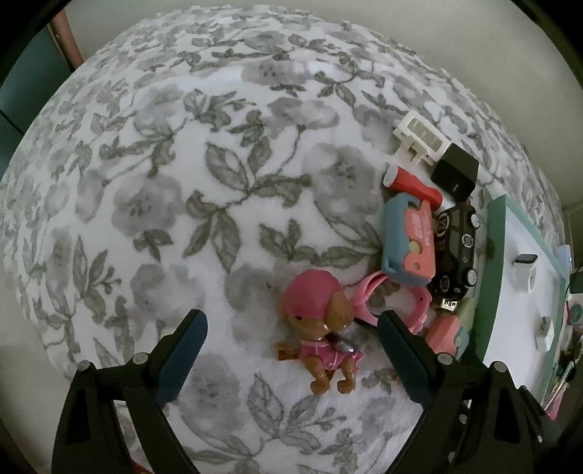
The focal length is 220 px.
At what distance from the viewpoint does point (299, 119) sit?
18.0 cm

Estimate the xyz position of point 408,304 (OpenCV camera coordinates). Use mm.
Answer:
(93, 43, 156)

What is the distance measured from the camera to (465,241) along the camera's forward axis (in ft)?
0.400

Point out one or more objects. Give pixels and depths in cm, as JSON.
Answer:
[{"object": "pink-and-brown toy dog", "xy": [321, 339], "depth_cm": 12.4}]

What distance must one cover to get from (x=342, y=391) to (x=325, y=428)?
0.047 metres

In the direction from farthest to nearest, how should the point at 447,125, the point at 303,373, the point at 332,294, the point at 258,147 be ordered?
the point at 447,125
the point at 258,147
the point at 303,373
the point at 332,294

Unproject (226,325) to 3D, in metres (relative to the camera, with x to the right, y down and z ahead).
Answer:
(-0.044, 0.051, 0.143)

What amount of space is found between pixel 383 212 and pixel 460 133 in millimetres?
193

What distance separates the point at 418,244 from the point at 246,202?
0.126 metres

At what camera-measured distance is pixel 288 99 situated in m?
0.185

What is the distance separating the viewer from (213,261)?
0.151m

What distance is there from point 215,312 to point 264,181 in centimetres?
10.3

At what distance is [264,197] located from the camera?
0.163 m

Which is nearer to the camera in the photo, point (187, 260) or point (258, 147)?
point (187, 260)

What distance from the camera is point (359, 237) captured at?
16.3 cm

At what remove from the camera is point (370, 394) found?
0.141 meters

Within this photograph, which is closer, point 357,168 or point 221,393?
point 221,393

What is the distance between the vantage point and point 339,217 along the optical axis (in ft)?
0.540
